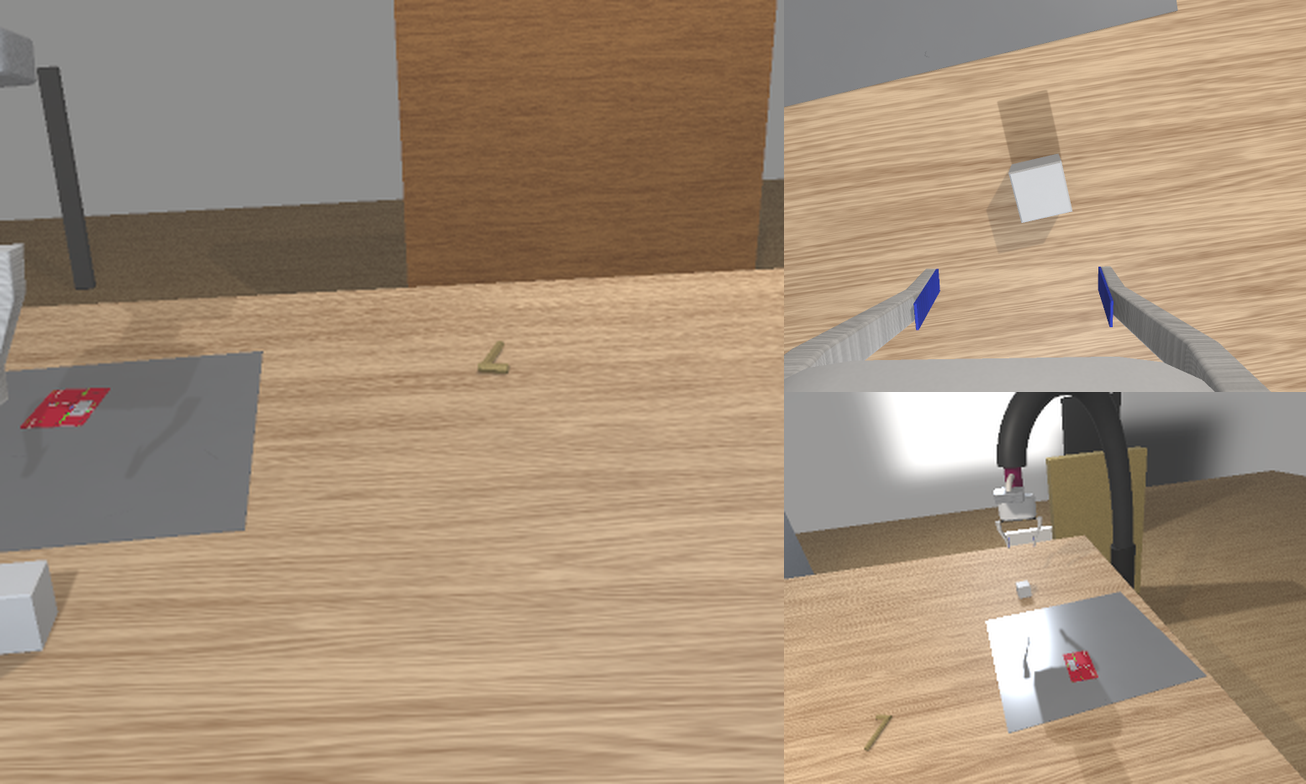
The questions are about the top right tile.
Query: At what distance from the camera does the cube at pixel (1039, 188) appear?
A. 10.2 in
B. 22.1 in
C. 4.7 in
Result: A. 10.2 in
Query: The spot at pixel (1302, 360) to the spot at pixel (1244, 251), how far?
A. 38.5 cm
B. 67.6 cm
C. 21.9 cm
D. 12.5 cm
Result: D. 12.5 cm
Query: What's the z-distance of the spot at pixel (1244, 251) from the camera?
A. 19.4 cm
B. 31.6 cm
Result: B. 31.6 cm
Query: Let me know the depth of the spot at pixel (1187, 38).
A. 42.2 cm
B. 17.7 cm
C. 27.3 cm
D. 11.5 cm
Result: C. 27.3 cm
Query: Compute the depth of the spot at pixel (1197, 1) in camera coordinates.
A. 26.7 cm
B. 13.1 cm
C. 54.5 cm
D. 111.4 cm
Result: A. 26.7 cm
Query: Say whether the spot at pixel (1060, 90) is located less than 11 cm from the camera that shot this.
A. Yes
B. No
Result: B. No
